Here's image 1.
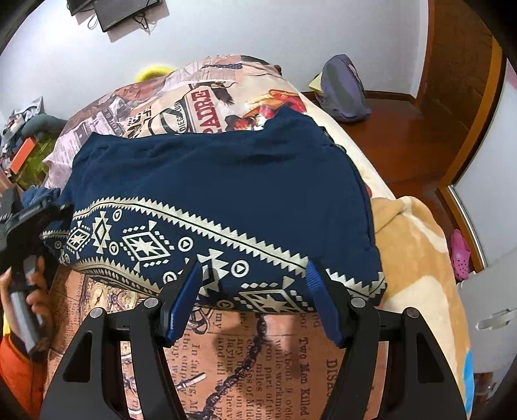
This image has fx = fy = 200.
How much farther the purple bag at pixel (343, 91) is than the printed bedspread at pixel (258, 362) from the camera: 826 millimetres.
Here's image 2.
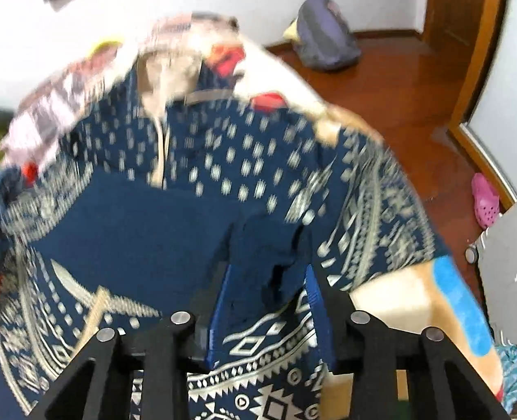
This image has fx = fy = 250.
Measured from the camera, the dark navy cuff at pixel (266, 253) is 199 millimetres away.
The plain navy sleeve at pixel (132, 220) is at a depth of 253 millimetres.
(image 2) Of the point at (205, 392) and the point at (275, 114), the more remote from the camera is the point at (275, 114).
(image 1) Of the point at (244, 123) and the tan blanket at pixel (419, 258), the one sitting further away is the point at (244, 123).
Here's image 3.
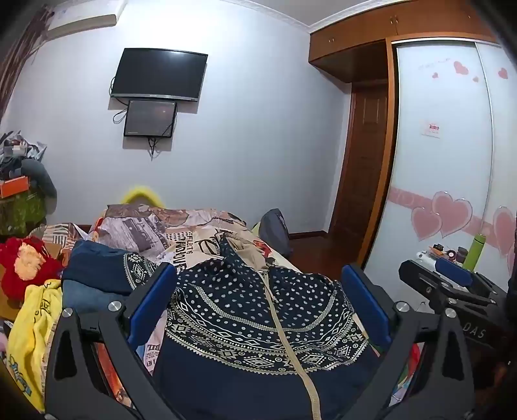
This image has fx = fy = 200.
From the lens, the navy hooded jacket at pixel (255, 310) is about 433 millimetres away.
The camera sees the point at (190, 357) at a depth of 238 millimetres.
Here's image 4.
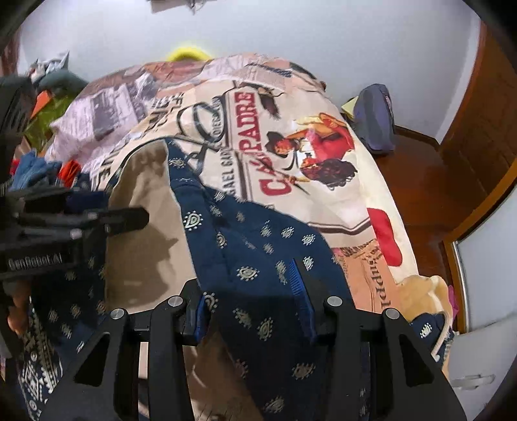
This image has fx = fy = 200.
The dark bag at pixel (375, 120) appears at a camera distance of 935 millimetres.
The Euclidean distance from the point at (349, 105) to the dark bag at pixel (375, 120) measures 195 millimetres.
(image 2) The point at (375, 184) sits 230 millimetres from the camera.
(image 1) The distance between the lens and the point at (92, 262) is 139 millimetres.
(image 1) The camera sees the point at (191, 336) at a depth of 144 millimetres.
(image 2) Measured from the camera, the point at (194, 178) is 278 millimetres away.
